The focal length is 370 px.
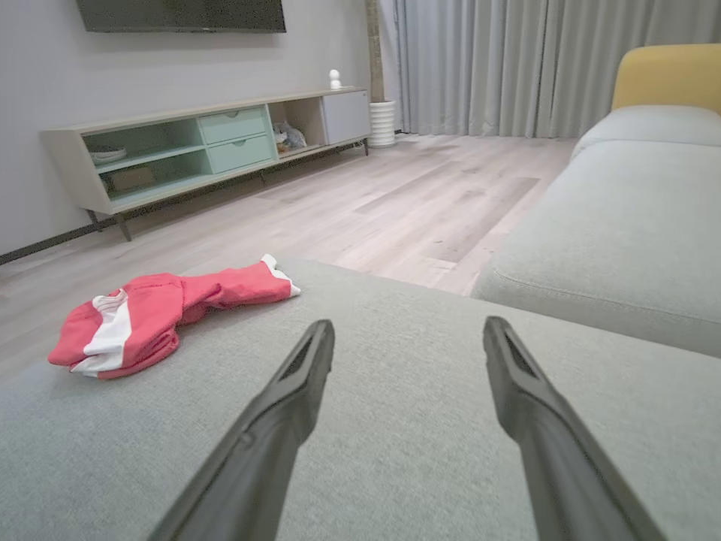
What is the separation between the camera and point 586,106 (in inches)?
117.13

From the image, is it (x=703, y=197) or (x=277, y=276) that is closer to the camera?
(x=277, y=276)

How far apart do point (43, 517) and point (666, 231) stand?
795 mm

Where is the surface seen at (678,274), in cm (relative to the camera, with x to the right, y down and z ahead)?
(42.4, 0.3, 44.6)

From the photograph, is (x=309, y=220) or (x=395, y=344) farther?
(x=309, y=220)

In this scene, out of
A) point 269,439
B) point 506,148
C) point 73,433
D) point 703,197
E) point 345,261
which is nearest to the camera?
point 269,439

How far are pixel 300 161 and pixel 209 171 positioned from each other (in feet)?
3.611

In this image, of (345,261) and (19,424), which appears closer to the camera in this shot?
(19,424)

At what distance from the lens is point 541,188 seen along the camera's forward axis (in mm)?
1962

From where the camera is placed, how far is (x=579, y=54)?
2.879 meters

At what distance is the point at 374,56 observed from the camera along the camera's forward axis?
3207mm

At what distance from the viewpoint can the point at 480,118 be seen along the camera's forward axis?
3.532m

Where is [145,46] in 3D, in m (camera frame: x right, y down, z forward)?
(-1.100, -1.146, 2.085)

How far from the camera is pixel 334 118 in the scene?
2748 mm

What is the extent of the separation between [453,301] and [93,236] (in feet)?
7.104

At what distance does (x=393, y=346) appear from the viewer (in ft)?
1.159

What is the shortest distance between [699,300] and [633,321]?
0.081 meters

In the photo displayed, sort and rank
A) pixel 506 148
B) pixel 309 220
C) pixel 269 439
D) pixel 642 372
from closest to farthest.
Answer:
pixel 269 439 → pixel 642 372 → pixel 309 220 → pixel 506 148

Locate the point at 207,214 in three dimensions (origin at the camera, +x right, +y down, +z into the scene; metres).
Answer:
(-0.823, -0.298, 2.145)

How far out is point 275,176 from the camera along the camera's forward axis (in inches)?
109.68

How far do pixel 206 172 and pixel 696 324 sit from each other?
2233 millimetres

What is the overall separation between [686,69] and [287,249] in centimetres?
245.9

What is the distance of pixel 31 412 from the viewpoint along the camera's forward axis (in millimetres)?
359
